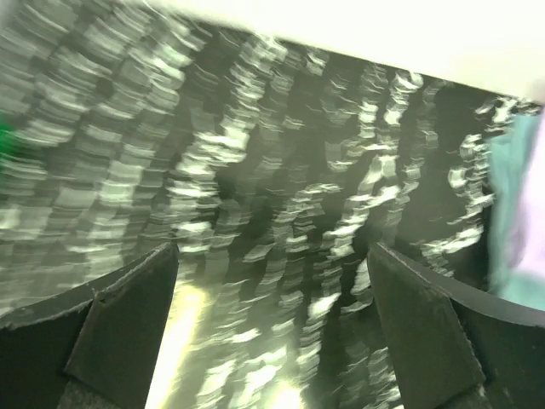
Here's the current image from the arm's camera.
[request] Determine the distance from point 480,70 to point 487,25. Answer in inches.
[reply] 2.7 inches.
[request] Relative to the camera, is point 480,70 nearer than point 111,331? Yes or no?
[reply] No.
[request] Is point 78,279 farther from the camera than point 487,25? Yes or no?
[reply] Yes.
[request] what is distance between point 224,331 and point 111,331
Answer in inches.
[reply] 12.7 inches.
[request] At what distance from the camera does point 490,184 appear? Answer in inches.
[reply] 16.1 inches.
